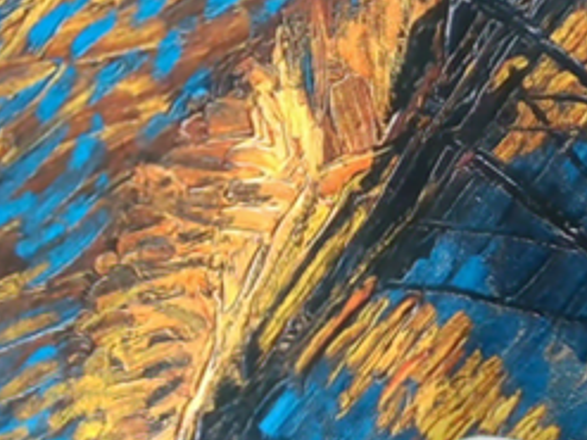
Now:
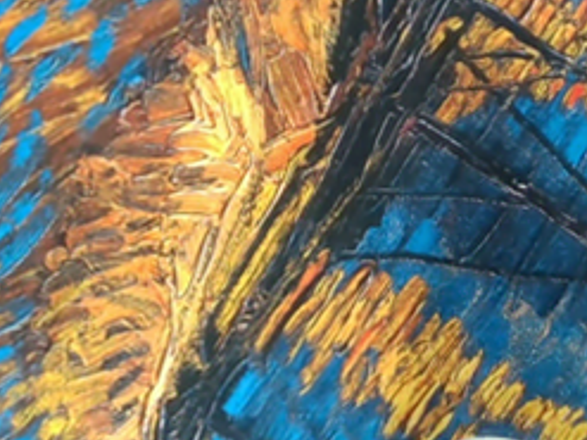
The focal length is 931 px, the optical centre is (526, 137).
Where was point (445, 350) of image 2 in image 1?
[484, 387]
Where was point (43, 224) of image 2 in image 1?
[96, 228]
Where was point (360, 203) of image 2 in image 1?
[410, 233]
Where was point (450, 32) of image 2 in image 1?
[514, 70]
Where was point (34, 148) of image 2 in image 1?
[92, 151]
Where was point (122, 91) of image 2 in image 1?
[185, 102]
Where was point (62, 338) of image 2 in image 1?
[106, 343]
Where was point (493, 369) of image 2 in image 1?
[529, 410]
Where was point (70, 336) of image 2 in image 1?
[113, 341]
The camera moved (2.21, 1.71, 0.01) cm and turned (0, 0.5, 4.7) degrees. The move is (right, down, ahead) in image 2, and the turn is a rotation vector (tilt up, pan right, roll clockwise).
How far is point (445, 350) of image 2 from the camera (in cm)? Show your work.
In image 1: (484, 387)
Lens distortion: small
Corrected for the turn = (484, 387) rotated by (0, -0.5, -4.7) degrees = (497, 390)
Parallax in x = 497 - 445 = 52 px
Pixels from centre = 497 - 526 = -29 px
Depth = (focal length × move right - pixels from centre × move ahead) / parallax = (931 × 2.21 - (-29) × 0.01) / 52 = (2057.51 - (-0.29)) / 52 = 2057.8 / 52 = 39.6 cm
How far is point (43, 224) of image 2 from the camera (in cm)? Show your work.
In image 1: (96, 228)
Lens distortion: too large to triangulate
Depth ≈ 40.0 cm
